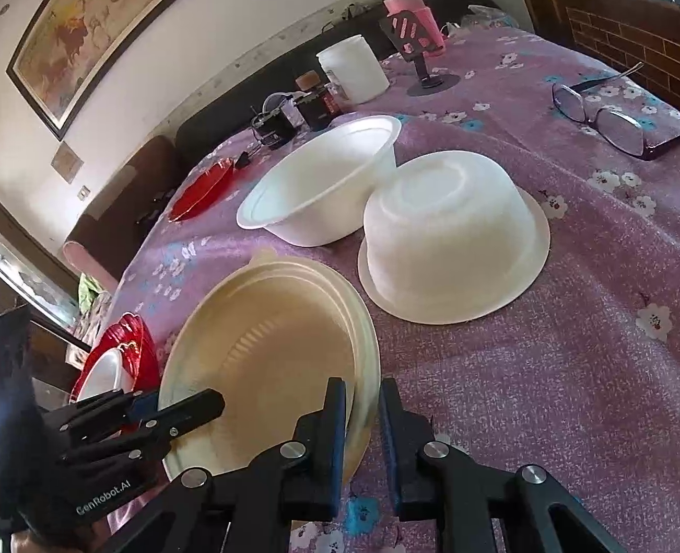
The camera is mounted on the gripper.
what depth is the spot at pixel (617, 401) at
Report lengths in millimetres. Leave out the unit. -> 91
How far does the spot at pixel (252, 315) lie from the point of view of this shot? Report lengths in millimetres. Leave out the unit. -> 191
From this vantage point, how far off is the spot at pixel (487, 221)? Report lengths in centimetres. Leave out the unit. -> 14.8
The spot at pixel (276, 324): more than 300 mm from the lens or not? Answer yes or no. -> no
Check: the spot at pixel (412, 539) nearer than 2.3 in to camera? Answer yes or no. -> no
